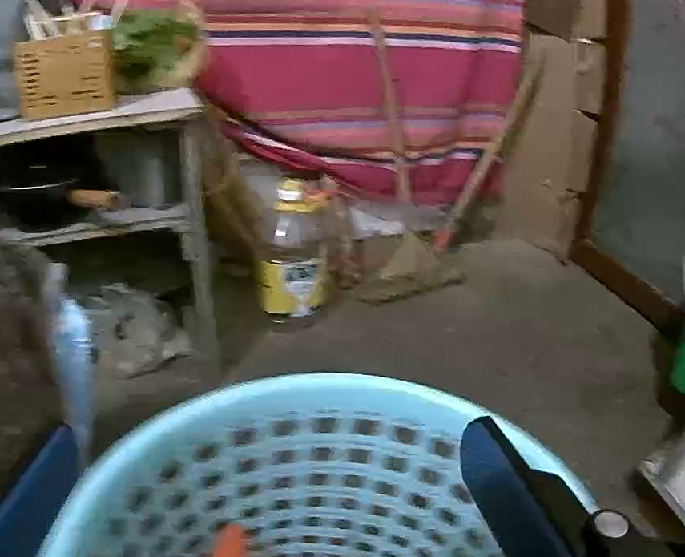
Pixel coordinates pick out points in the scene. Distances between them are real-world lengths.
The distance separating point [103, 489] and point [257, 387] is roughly 3.9 inches.
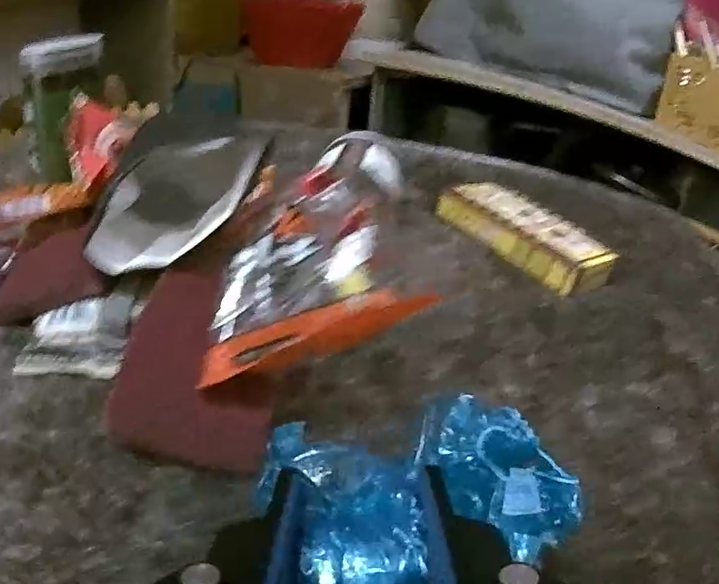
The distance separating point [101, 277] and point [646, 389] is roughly 10.3 inches.
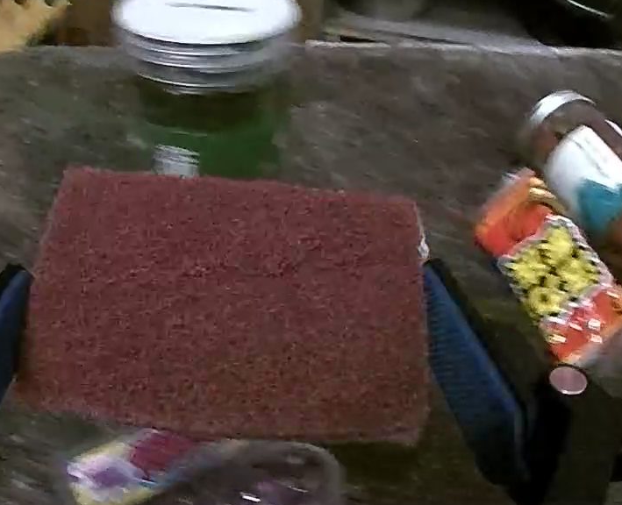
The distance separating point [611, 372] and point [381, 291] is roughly 6.7 inches.
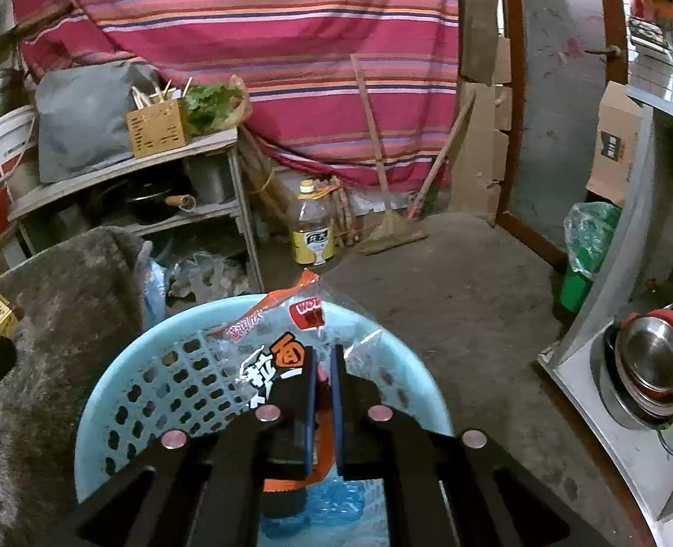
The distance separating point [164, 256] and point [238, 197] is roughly 14.7 inches.
